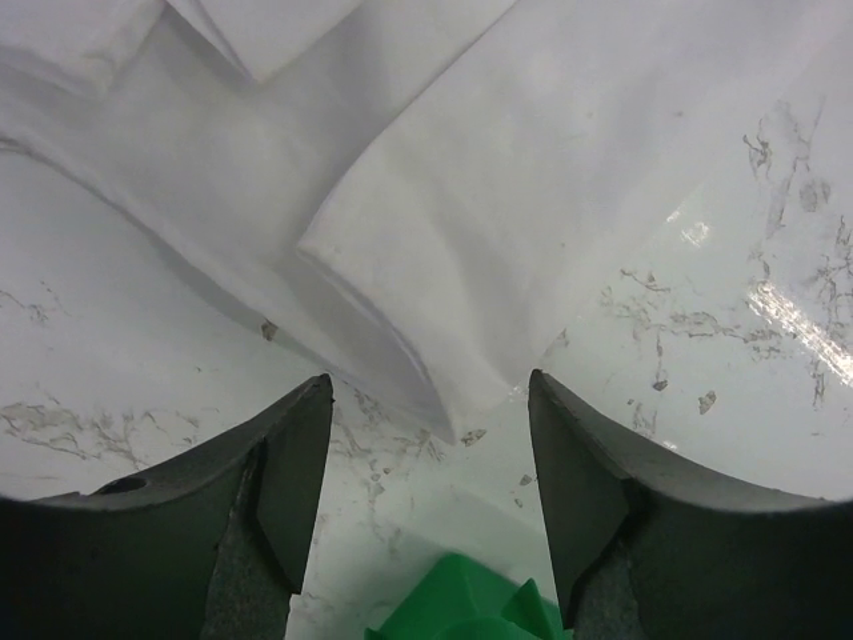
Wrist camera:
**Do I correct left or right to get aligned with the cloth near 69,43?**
left

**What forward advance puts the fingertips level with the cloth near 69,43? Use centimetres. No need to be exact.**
8

